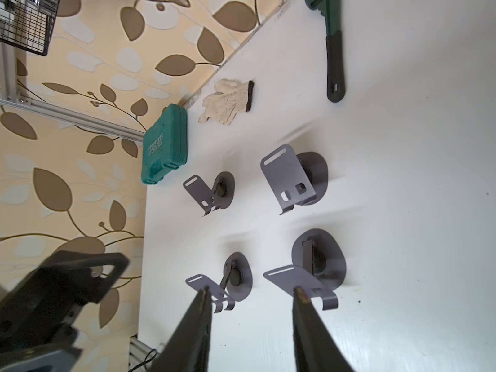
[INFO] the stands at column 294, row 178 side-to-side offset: 6 cm right.
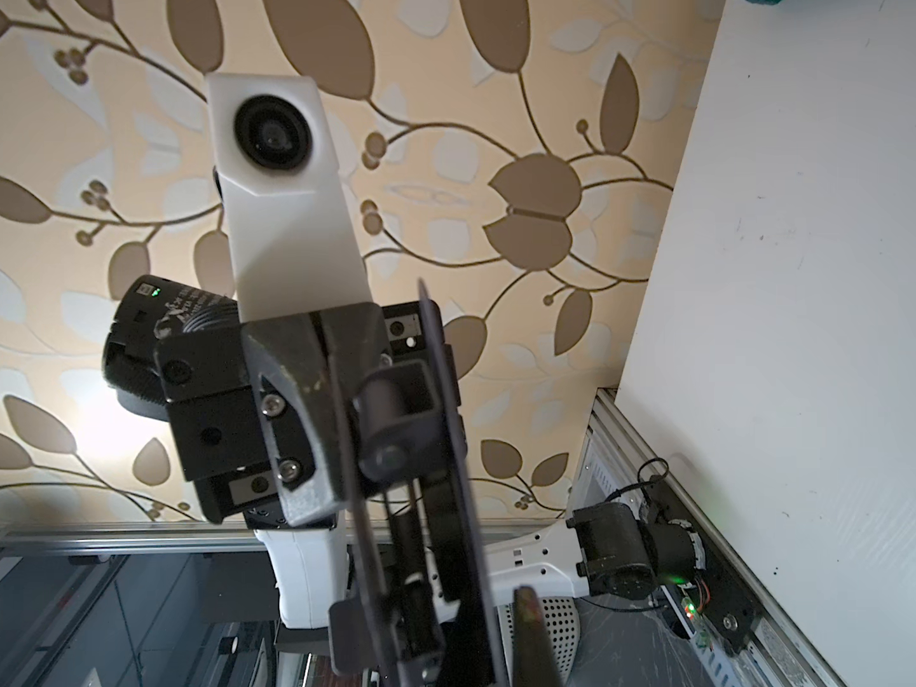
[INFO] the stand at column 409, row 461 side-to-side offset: 2 cm left.
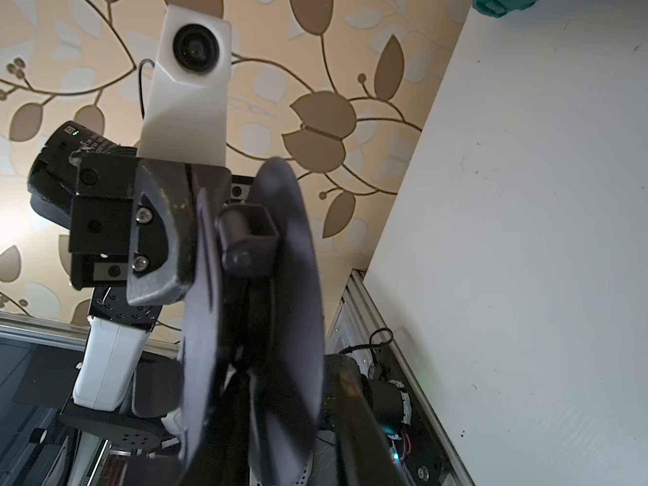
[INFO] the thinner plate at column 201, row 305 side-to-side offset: 3 cm left.
